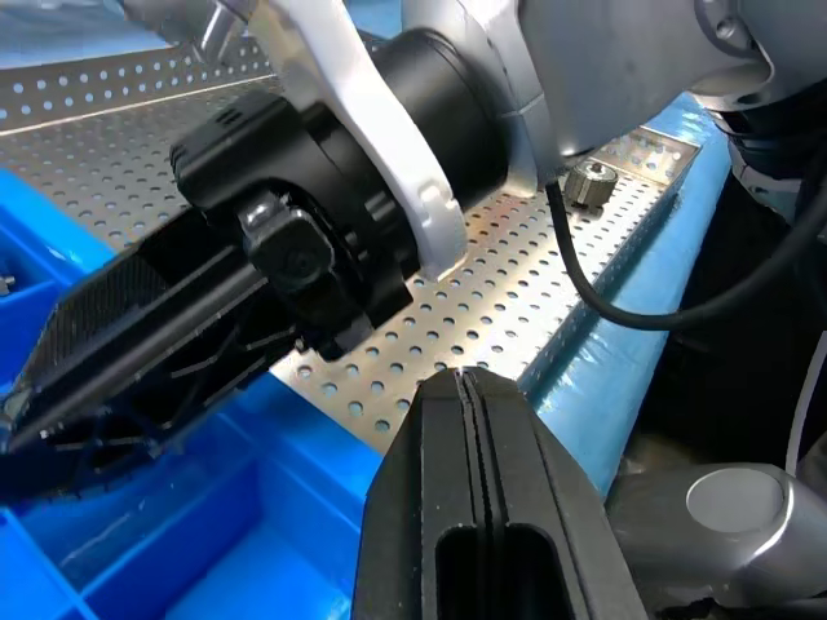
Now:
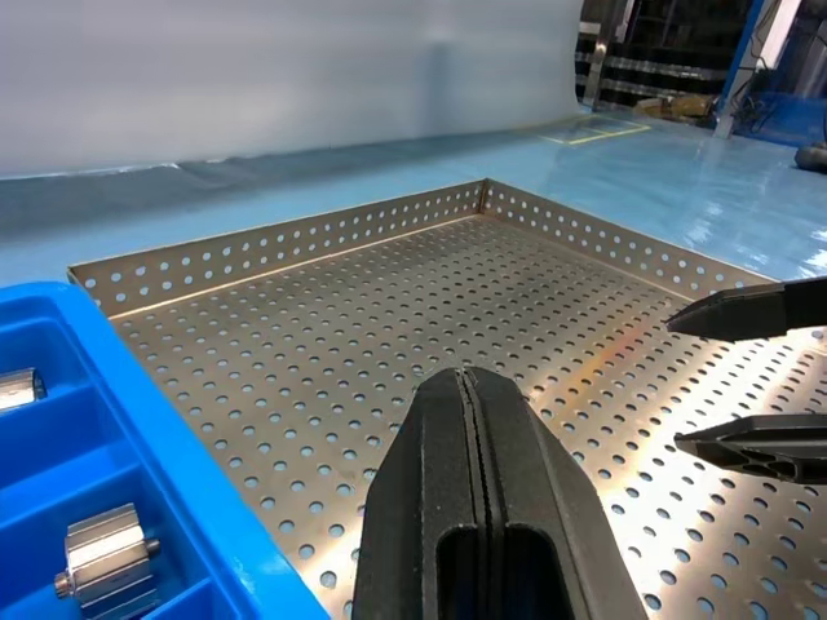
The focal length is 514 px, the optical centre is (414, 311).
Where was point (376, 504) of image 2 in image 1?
on the gripper
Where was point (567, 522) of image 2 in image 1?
on the gripper
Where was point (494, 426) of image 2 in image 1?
on the gripper
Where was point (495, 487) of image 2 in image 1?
on the gripper
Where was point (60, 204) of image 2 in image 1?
out of view
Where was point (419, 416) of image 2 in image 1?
on the gripper
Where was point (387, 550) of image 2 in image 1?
on the gripper
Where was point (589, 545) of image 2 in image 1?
on the gripper
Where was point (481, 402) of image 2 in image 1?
on the gripper
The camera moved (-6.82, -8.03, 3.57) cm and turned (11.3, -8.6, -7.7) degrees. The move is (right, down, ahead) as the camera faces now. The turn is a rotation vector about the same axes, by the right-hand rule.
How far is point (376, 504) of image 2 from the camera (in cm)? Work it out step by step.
Same point in image 1: it moves with the camera, so can't triangulate
Depth ≈ 6.9 cm
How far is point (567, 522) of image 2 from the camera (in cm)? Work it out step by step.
Same point in image 1: it moves with the camera, so can't triangulate
Depth ≈ 6.2 cm
